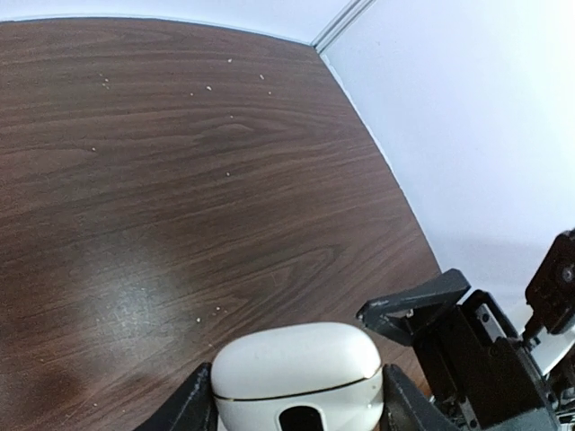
[request] From where this photo was taken, how far away is the spot at pixel (394, 35), in inches?
[reply] 20.9 in
[request] I want to know how far the spot at pixel (269, 26) is from the camera. [inches]
[reply] 20.9 in
[request] What depth would a depth sensor at the camera report for the spot at pixel (262, 112), in inches?
[reply] 16.0 in
[request] For the spot at pixel (172, 120) and the spot at pixel (324, 418), whose distance to the camera is larger?
[reply] The spot at pixel (172, 120)
[request] Work out how far the spot at pixel (269, 26) is from the spot at pixel (394, 35). [inches]
[reply] 10.4 in
